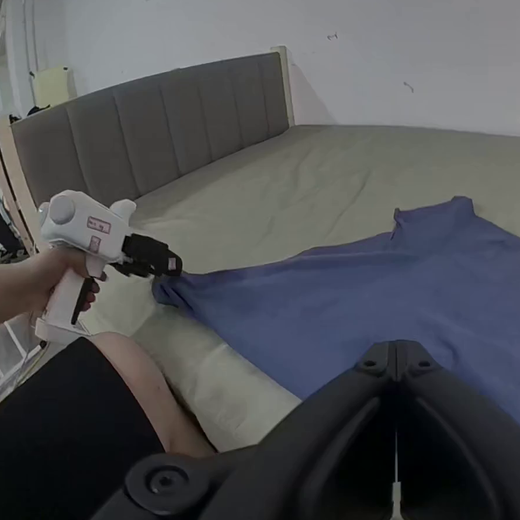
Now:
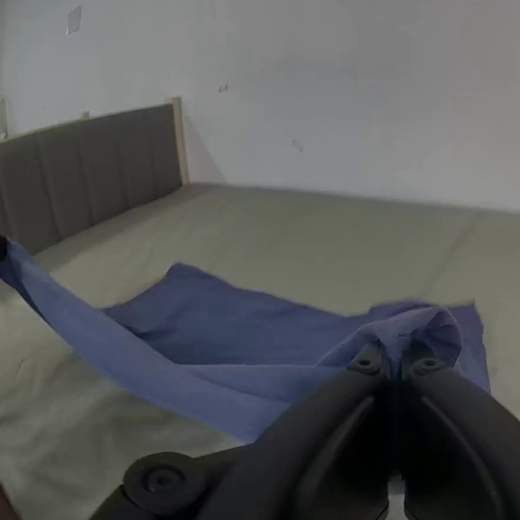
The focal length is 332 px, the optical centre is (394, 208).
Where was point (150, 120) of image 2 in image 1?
[258, 67]
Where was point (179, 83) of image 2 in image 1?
[282, 33]
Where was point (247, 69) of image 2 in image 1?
[355, 19]
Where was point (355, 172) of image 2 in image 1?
[462, 109]
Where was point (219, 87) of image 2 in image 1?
[326, 35]
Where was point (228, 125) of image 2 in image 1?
[336, 70]
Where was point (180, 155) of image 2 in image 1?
[286, 100]
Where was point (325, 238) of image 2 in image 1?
[454, 160]
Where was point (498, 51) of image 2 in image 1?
out of view
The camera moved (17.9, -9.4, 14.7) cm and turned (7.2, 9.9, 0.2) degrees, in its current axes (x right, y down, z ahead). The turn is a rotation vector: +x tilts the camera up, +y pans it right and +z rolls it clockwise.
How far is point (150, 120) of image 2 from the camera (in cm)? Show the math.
In image 1: (258, 67)
Lens distortion: too large to triangulate
Depth by eye ≈ 105.2 cm
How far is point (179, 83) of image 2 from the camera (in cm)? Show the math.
In image 1: (282, 33)
Lens distortion: too large to triangulate
Depth by eye ≈ 118.0 cm
